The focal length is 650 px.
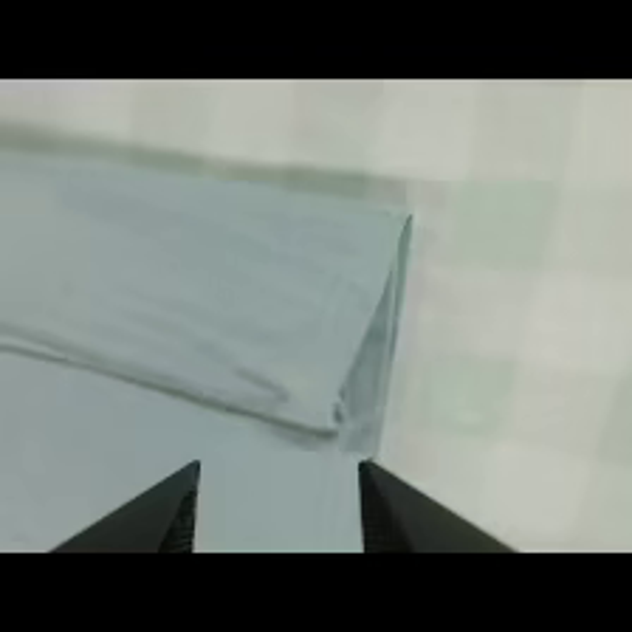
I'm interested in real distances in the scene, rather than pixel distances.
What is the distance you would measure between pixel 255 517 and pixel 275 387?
68 millimetres

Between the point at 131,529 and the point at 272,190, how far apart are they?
0.196m

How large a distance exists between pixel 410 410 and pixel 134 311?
0.473 ft

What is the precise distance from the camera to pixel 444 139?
27.6 centimetres

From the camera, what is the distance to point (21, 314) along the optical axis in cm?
34.1

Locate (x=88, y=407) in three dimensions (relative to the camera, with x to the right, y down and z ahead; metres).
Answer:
(-0.097, 0.029, 0.340)

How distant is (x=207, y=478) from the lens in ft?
1.080

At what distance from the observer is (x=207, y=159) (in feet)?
1.001

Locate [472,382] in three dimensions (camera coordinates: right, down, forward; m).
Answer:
(0.089, 0.013, 0.289)

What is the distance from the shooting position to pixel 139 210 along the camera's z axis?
31.7 centimetres

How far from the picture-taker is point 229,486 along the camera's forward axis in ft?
1.071

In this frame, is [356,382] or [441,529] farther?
[356,382]

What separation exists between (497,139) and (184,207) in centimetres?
14.4

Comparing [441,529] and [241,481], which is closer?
[441,529]

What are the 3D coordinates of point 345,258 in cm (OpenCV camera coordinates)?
(3.3, -4.3, 29.5)

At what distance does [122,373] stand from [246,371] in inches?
2.62

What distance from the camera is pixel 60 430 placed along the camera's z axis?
346mm

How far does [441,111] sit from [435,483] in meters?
0.166

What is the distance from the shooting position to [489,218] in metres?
0.276

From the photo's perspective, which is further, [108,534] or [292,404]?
[292,404]

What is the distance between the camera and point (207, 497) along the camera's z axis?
13.02 inches
